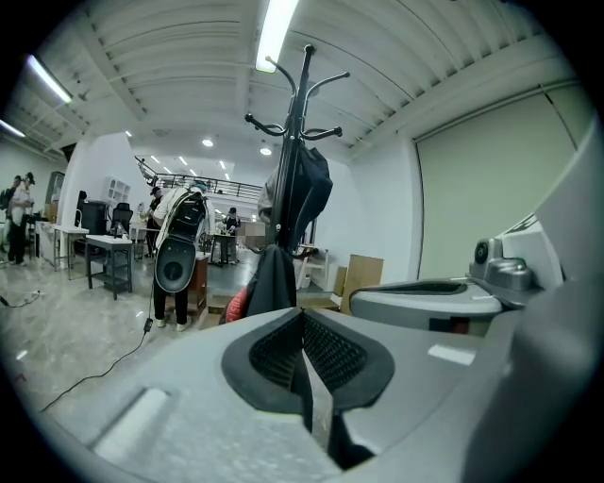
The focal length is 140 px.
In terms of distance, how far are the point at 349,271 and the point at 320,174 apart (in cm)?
213.1

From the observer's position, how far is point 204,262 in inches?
61.21

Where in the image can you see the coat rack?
(300, 93)

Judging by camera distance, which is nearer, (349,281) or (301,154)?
(301,154)

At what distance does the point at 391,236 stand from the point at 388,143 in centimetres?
133.8

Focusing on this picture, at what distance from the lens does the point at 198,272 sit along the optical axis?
1.41 metres

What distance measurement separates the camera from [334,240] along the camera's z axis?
2.80 m

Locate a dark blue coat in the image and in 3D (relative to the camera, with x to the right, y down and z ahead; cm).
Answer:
(310, 190), at (2.0, -10.5, 30.0)

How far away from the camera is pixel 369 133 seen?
1.86 m

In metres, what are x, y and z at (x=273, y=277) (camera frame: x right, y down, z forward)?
(-0.043, 0.059, 0.205)

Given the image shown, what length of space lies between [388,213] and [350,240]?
821 millimetres

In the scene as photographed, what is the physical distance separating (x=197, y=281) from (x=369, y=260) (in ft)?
7.24

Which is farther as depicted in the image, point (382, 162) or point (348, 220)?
point (348, 220)

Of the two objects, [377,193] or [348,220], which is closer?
[377,193]

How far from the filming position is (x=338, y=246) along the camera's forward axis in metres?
2.64

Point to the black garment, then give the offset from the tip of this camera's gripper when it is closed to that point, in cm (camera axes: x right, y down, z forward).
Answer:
(272, 279), offset (-5.2, 0.8, 9.3)

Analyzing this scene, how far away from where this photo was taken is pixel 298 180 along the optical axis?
1.094 feet

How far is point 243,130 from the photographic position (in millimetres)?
1861

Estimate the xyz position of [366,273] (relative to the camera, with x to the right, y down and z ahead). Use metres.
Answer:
(0.905, 0.490, 1.863)

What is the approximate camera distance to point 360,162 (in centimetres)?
220.7
